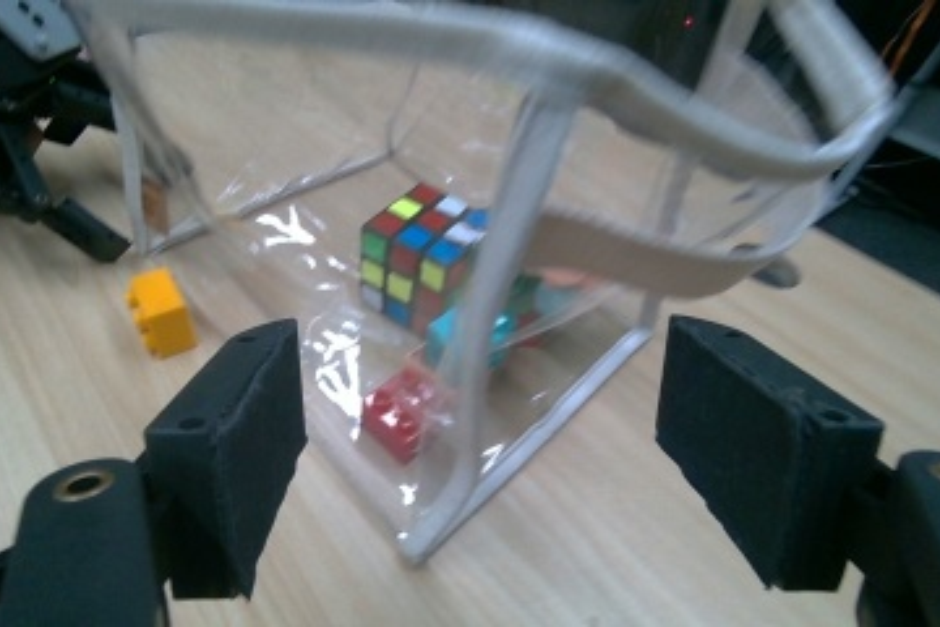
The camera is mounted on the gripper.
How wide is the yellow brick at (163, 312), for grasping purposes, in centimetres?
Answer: 2.6cm.
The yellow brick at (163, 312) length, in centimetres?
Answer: 4.4cm.
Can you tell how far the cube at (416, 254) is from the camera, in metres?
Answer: 0.285m.
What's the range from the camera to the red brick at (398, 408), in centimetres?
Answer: 26.4cm.
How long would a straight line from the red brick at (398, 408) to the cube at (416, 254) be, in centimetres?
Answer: 7.7cm.
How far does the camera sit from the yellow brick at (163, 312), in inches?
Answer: 10.7in.
